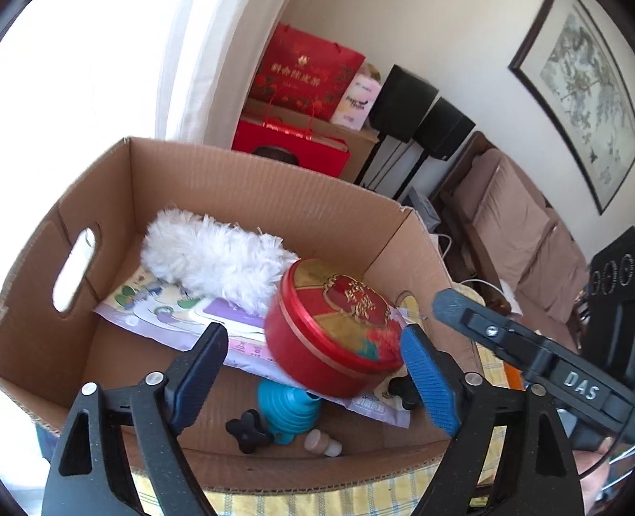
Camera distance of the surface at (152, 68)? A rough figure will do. 16 cm.
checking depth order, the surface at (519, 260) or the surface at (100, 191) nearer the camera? The surface at (100, 191).
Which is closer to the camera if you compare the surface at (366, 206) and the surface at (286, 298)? The surface at (286, 298).
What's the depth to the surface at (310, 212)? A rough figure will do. 28 cm.
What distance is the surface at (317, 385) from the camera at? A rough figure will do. 15 cm.
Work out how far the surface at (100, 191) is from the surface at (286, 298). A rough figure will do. 20 cm.
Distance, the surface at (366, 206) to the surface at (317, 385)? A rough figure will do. 20 cm.
